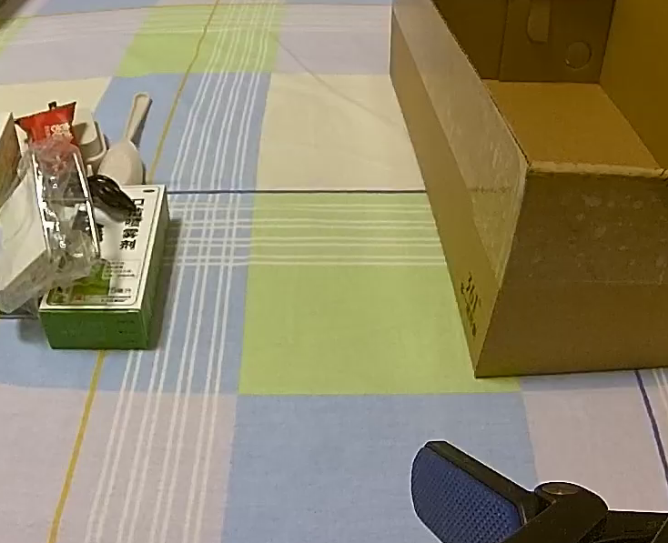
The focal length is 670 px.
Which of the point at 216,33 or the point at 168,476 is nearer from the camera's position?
the point at 168,476

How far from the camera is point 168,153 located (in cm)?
49.2

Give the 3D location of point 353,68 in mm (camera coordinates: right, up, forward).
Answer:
(22, 182, 600)

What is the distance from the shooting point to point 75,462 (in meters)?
0.298

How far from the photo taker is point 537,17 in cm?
55.1

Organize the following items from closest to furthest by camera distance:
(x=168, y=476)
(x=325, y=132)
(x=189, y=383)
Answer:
(x=168, y=476) < (x=189, y=383) < (x=325, y=132)

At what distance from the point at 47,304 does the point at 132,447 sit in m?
0.090

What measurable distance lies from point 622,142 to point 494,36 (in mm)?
142

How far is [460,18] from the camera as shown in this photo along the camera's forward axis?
1.806 feet

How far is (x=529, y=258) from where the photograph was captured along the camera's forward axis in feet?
0.971

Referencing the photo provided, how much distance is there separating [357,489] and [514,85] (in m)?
0.422

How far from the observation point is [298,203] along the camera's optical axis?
45.5 cm

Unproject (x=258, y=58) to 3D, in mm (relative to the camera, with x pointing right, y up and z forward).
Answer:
(-65, 197, 610)

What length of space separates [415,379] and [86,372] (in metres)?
0.173

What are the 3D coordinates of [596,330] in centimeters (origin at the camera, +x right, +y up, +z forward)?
(13.6, -2.9, 33.1)

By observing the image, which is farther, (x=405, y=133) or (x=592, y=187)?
(x=405, y=133)

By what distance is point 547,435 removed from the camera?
32.7cm

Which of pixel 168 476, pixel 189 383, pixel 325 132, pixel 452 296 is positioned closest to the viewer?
pixel 168 476

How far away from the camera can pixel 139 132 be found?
513mm

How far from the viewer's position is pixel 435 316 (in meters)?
0.384

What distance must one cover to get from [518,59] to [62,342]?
453 mm

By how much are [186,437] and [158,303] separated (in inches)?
3.69

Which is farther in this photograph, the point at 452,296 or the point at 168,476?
the point at 452,296
